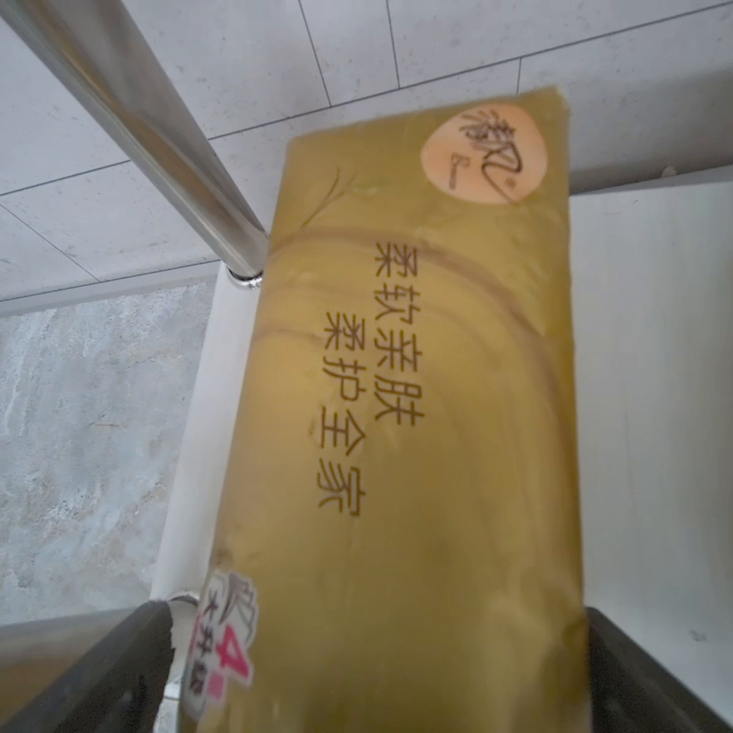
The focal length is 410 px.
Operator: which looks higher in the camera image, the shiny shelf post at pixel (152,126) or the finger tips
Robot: the shiny shelf post at pixel (152,126)
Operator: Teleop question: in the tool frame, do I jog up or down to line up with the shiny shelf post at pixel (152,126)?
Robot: up
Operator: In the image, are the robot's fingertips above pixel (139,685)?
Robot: yes
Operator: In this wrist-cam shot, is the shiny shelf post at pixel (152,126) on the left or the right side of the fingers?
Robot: left
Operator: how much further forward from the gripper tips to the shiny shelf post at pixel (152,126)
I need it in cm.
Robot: 10 cm
